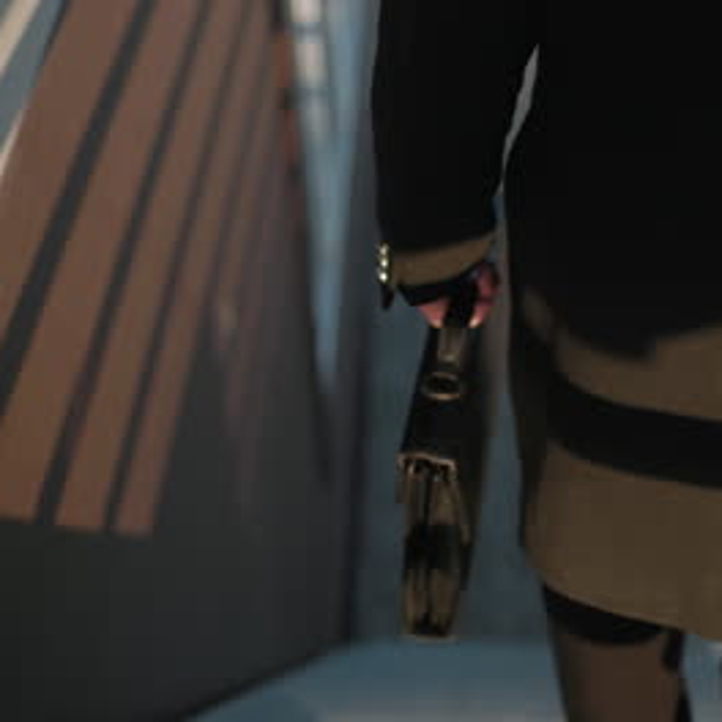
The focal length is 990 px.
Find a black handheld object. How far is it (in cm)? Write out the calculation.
Pixel: (444, 469)
Edges: (428, 635), (471, 274)
Size in pixels = sqrt((471 - 428)^2 + (635 - 274)^2) = 364 px
True size ≈ 33.0 cm
Depth = focal length * true size / size in pixels = 990 * 33.0 / 364 = 89.8 cm
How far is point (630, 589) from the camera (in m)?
0.845
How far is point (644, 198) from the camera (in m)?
0.724
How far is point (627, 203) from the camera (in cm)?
72.9
